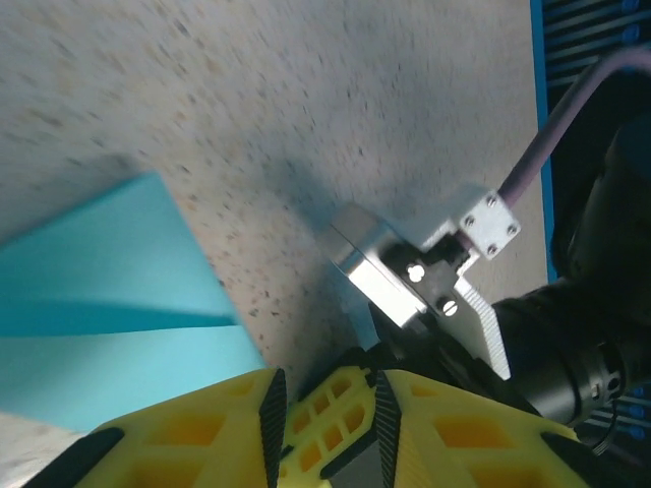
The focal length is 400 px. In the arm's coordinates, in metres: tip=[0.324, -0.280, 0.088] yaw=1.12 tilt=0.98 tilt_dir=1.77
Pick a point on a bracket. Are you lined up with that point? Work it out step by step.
Bracket: pixel (387, 269)
Where the gripper would land if lowered straight down: (173, 344)
Offset right in the image ≈ 0.042 m
Offset up in the image ≈ 0.027 m
Image right, in the arm's axes = (cos(yaw), sin(yaw)) = (cos(1.12), sin(1.12)) = (0.436, 0.900)
Image up, in the arm's axes = (-sin(yaw), cos(yaw)) = (-0.900, 0.436)
Move = offset right × image right + offset up × image up = 0.042 × (0.436, 0.900) + 0.027 × (-0.900, 0.436) = (-0.006, 0.050) m
Goal = tip + move = (0.324, -0.280) + (-0.006, 0.050) = (0.318, -0.230) m
Distance to move = √((-0.006)² + 0.050²) = 0.050 m
Lined up (within 0.02 m)? 0.050 ≥ 0.02, so no
